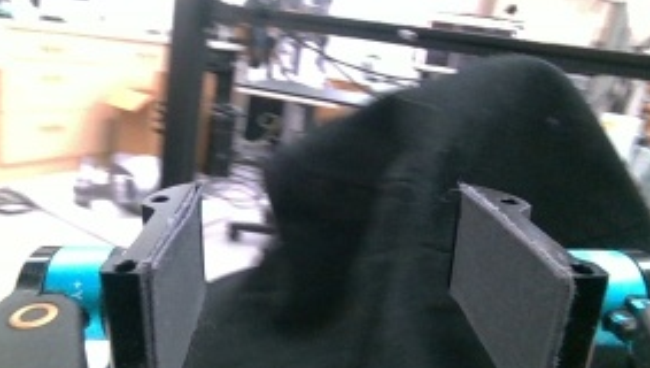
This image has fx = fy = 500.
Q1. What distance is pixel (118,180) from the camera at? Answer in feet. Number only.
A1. 7.4

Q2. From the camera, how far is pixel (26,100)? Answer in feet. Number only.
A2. 8.4

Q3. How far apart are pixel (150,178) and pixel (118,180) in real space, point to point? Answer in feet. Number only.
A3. 0.5

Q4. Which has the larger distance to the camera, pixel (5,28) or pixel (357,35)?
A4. pixel (5,28)

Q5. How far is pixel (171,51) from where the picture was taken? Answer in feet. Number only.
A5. 4.2

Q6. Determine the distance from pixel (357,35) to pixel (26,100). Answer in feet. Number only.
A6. 7.2

